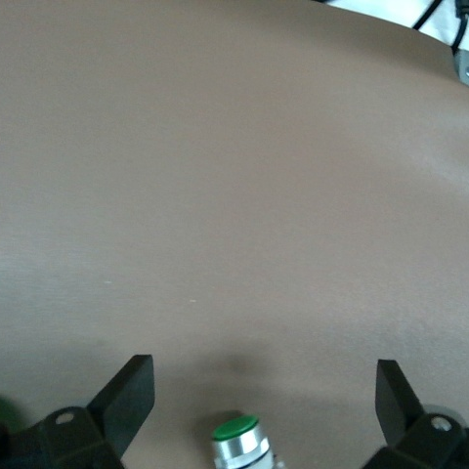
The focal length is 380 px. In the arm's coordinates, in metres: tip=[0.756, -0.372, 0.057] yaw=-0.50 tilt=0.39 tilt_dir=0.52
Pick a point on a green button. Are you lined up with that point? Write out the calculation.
Green button: pixel (233, 429)
Where the gripper would land: (251, 370)
Offset right in the picture ≈ -0.012 m
Offset up in the picture ≈ -0.027 m
Picture right, in the arm's axes = (cos(yaw), sin(yaw)) = (cos(-0.50), sin(-0.50)) = (0.878, -0.479)
Picture up, in the arm's axes = (-sin(yaw), cos(yaw)) = (0.479, 0.878)
Move = offset right * picture right + offset up * picture up = -0.012 * (0.878, -0.479) + (-0.027) * (0.479, 0.878) = (-0.023, -0.018) m
New position = tip + move = (0.756, -0.372) + (-0.023, -0.018) = (0.733, -0.390) m
Length of the move = sqrt((-0.023)^2 + (-0.018)^2) = 0.029 m
Lined up (within 0.02 m)? 0.029 >= 0.02, so no
